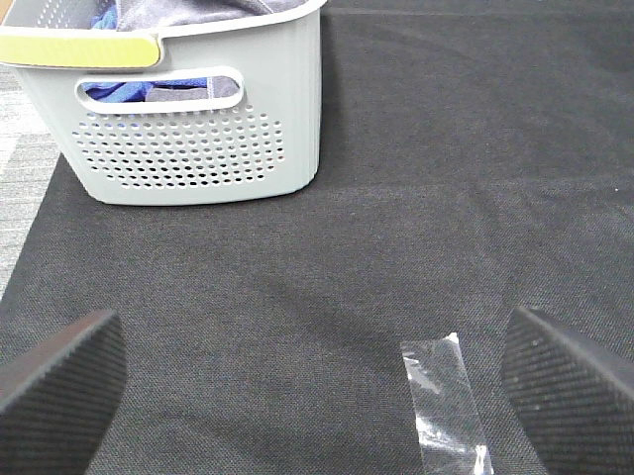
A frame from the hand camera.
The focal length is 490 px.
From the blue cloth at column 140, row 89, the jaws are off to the right as seen in the photo.
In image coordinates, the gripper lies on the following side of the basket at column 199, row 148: right.
